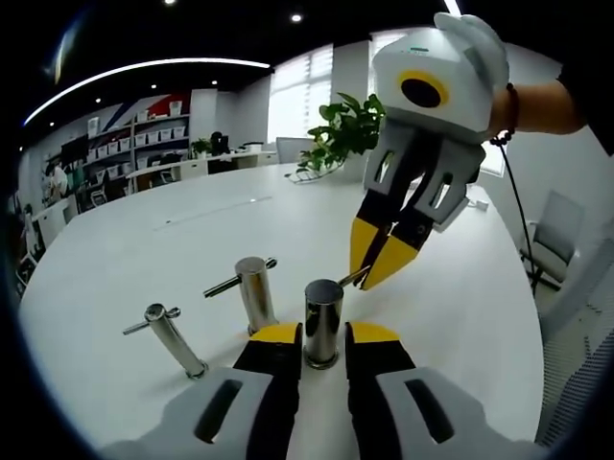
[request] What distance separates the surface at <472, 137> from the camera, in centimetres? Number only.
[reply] 8.4
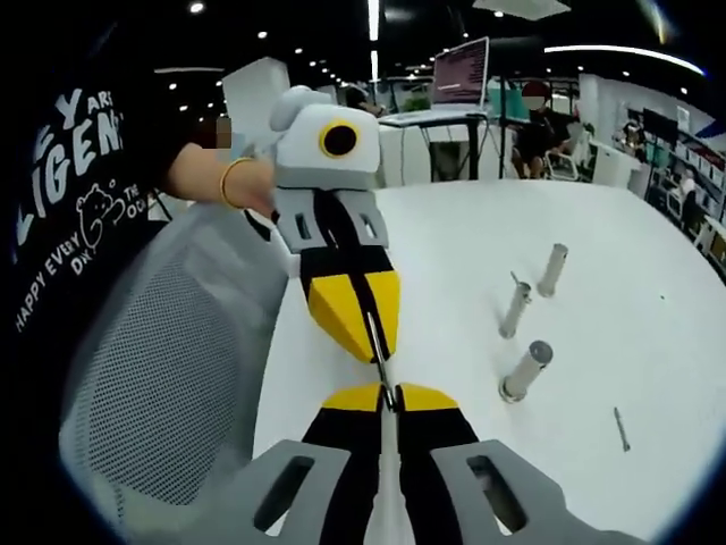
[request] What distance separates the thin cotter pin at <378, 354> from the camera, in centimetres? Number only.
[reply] 11.0
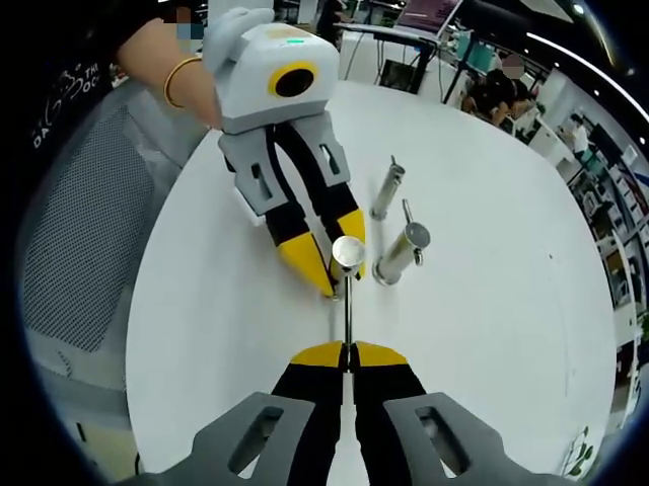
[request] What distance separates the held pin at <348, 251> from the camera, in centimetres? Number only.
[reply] 11.7
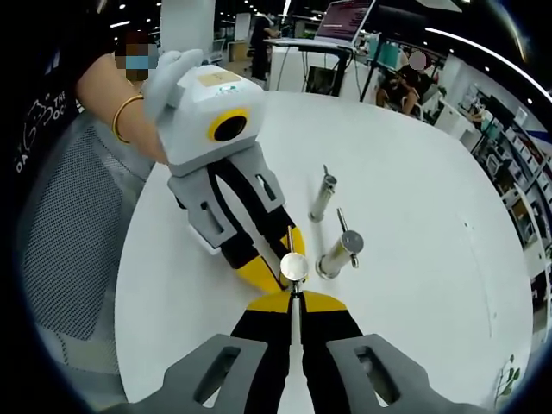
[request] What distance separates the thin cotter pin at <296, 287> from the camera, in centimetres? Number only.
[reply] 11.1
